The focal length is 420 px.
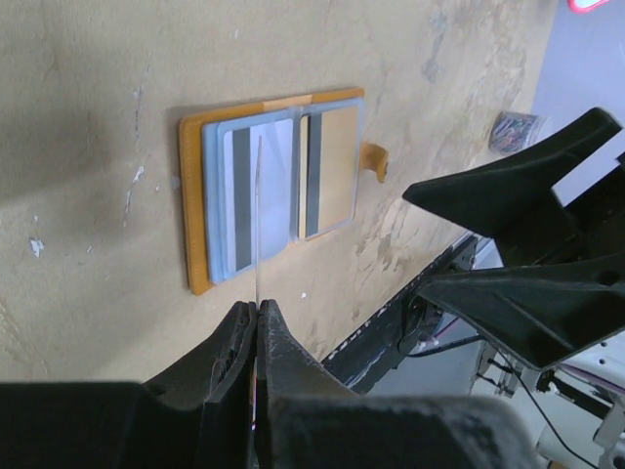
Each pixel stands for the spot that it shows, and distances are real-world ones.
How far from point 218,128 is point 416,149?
0.828ft

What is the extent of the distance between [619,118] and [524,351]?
563 millimetres

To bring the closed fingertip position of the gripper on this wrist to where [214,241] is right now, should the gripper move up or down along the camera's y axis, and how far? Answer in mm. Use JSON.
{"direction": "up", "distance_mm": 22}

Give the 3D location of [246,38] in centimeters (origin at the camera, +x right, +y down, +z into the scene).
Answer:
(-3.5, -10.2, 21.6)

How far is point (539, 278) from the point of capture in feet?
0.67

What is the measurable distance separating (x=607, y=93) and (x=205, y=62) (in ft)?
2.12

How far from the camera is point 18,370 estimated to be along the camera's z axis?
0.583ft

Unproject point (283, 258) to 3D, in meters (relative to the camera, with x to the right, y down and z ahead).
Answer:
(-0.022, 0.017, 0.305)

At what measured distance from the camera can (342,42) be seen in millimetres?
276

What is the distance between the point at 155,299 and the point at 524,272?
19.0 centimetres

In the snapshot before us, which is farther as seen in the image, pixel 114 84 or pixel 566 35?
pixel 566 35

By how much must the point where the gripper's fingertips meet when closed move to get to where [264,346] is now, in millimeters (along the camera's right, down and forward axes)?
(8, 0, -50)

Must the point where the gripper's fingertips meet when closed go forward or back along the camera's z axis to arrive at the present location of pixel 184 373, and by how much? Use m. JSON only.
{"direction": "back", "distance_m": 0.068}

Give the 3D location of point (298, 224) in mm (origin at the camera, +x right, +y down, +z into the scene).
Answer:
(-10, -7, 287)

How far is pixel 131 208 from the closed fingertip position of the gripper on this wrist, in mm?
93

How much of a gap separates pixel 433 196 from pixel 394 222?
14.7 cm

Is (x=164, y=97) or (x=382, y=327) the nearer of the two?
(x=164, y=97)

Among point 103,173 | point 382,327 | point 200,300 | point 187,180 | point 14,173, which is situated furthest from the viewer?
point 382,327

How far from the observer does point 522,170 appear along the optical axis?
0.872ft

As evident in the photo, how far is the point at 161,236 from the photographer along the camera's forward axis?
0.705ft

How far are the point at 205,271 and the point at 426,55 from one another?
10.54 inches

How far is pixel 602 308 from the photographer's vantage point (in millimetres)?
210

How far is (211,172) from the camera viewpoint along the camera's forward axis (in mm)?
213

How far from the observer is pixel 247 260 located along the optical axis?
25.8 centimetres

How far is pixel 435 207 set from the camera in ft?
0.95

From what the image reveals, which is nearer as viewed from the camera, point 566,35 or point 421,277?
point 421,277

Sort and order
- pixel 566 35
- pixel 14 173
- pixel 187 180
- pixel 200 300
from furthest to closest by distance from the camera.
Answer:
1. pixel 566 35
2. pixel 200 300
3. pixel 187 180
4. pixel 14 173
